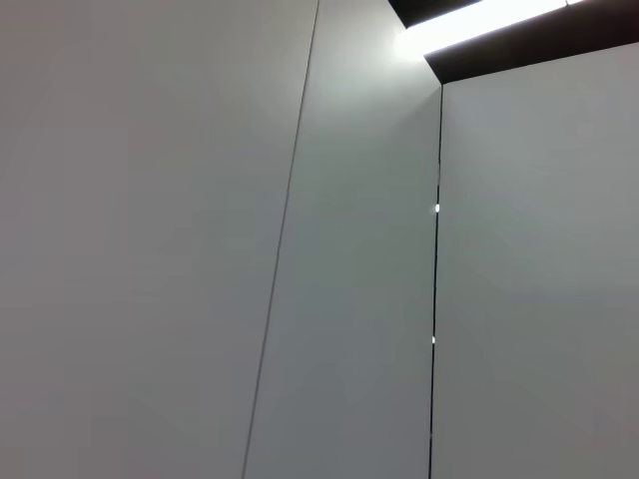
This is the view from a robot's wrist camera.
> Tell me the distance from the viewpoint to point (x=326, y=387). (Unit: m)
0.68 metres.
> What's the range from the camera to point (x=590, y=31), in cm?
235 centimetres.
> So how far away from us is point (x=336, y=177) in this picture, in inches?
29 inches.
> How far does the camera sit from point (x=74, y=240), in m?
0.40 metres.
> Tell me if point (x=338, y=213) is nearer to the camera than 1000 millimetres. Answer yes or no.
Yes.
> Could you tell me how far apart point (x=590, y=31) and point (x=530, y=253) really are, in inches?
71 inches.
